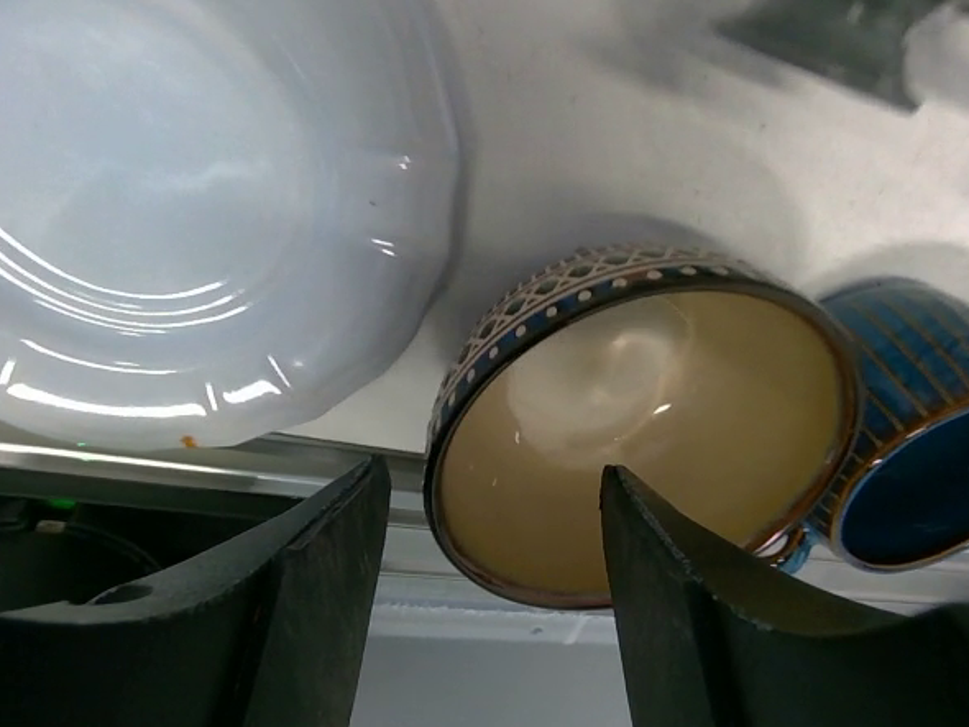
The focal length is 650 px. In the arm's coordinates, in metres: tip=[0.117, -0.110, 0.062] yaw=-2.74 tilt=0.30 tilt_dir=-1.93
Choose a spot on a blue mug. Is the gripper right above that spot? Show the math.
Blue mug: pixel (945, 463)
Spot straight below the gripper: (459, 337)
Gap right in the picture ≈ 0.172 m
Gap up in the picture ≈ -0.057 m
Picture right, in the arm's axes = (cos(yaw), sin(yaw)) = (cos(-2.74), sin(-2.74)) = (-0.920, -0.391)
Picture up, in the arm's axes = (-sin(yaw), cos(yaw)) = (0.391, -0.920)
Move = gap right * picture right + gap up * picture up = 0.172 * (-0.920, -0.391) + (-0.057) * (0.391, -0.920) = (-0.181, -0.015) m
Target = tip + move = (0.117, -0.110) + (-0.181, -0.015) = (-0.064, -0.125) m
Distance to move = sqrt((-0.181)^2 + (-0.015)^2) = 0.182 m
Lined up (within 0.02 m)? 0.182 >= 0.02, so no
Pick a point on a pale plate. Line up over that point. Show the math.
Pale plate: pixel (227, 176)
Spot straight below the gripper: (459, 337)
Gap right in the picture ≈ -0.052 m
Gap up in the picture ≈ 0.056 m
Picture right, in the arm's axes = (cos(yaw), sin(yaw)) = (cos(-2.74), sin(-2.74)) = (-0.920, -0.391)
Picture up, in the arm's axes = (-sin(yaw), cos(yaw)) = (0.391, -0.920)
Move = gap right * picture right + gap up * picture up = -0.052 * (-0.920, -0.391) + 0.056 * (0.391, -0.920) = (0.070, -0.031) m
Target = tip + move = (0.117, -0.110) + (0.070, -0.031) = (0.187, -0.141) m
Distance to move = sqrt(0.070^2 + (-0.031)^2) = 0.077 m
Already lined up (within 0.02 m)? 0.077 >= 0.02, so no
